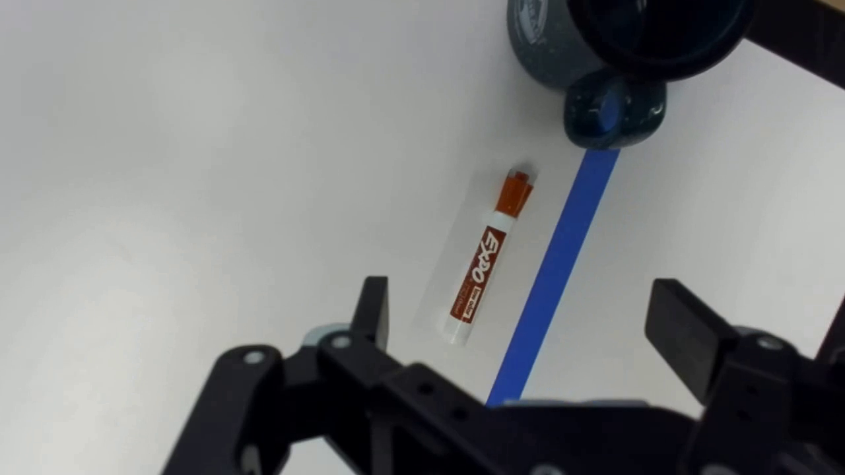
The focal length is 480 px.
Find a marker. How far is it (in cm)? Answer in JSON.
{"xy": [517, 189], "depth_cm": 31.8}
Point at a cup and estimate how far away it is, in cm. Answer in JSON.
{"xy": [603, 50], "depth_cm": 21.4}
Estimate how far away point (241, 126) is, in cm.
28.5
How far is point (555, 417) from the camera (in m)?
0.09
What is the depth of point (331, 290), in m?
0.31
